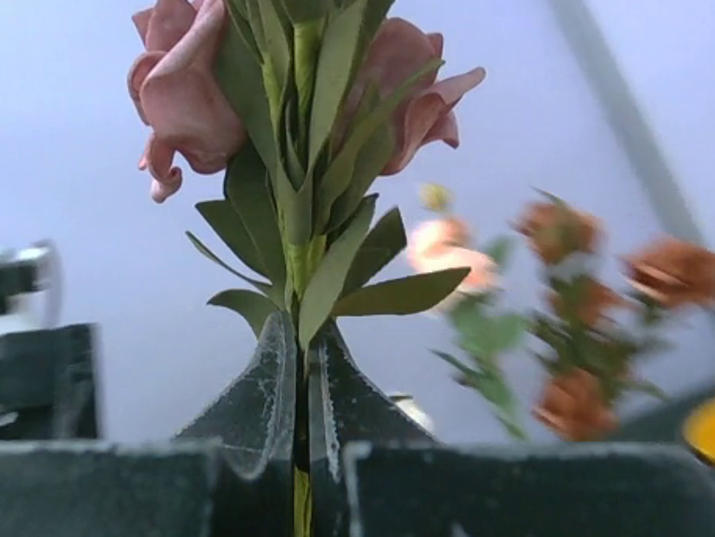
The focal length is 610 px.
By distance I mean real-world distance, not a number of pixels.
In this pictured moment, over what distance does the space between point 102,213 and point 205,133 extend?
73.6 centimetres

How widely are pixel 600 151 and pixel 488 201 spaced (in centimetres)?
17.7

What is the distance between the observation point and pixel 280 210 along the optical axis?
131mm

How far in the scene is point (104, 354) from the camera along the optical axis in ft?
2.666

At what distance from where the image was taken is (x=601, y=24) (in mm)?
834

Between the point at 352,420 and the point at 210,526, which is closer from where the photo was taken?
the point at 210,526

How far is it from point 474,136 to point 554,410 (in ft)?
1.587

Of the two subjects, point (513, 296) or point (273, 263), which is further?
point (513, 296)

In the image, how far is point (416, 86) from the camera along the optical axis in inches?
5.35

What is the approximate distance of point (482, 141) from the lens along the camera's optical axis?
0.842m

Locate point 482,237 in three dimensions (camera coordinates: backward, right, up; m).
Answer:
(-0.849, 0.170, 0.044)

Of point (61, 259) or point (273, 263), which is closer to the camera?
point (273, 263)

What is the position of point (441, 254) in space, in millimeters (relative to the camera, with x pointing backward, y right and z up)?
(-607, 82, 14)

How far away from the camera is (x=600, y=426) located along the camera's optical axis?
17.14 inches

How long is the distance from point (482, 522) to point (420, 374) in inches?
32.49

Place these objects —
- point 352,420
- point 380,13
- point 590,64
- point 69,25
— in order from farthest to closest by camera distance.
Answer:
point 590,64
point 69,25
point 380,13
point 352,420

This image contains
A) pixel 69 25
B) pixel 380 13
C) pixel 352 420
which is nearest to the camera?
pixel 352 420

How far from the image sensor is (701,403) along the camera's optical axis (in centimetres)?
80.1

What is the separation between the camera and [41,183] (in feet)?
2.582

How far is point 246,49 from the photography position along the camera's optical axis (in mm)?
130

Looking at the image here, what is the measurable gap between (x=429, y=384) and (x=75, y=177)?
1.815ft

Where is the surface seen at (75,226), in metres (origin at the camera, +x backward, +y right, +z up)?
(-0.797, -0.379, 0.057)

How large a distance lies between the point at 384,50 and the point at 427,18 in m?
0.755
